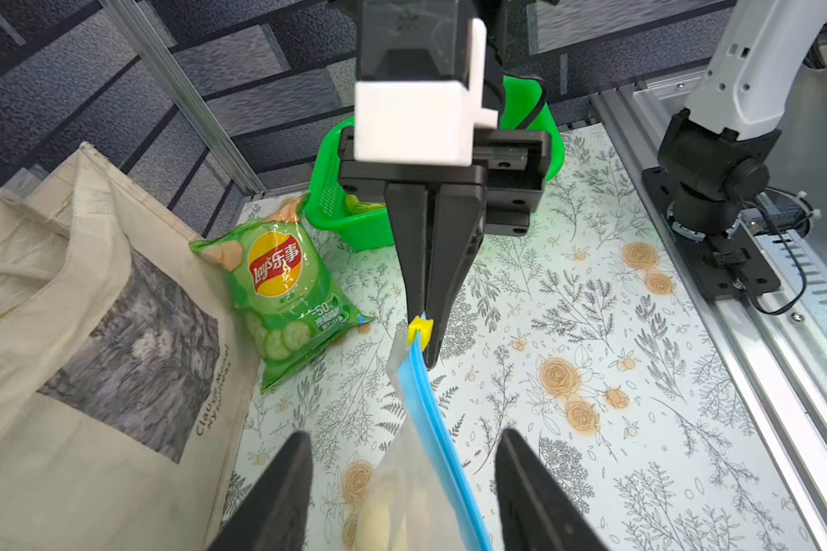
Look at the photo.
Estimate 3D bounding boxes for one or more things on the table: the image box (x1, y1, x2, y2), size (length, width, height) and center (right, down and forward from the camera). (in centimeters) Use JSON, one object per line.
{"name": "green chip bag", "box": [190, 197, 368, 391], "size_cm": [14.6, 13.7, 14.3], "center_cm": [-16.5, 2.3, 50.3]}

